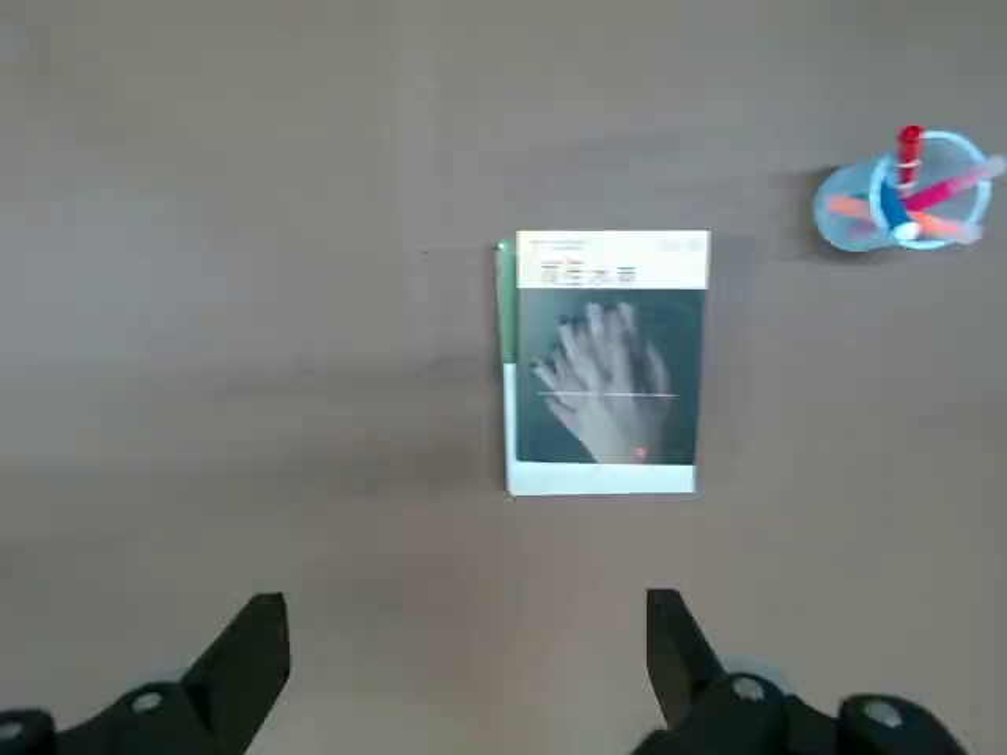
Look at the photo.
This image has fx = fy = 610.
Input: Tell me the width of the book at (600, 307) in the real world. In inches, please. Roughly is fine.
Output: ~7 inches.
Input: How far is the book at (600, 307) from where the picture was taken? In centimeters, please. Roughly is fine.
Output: ~54 centimeters.
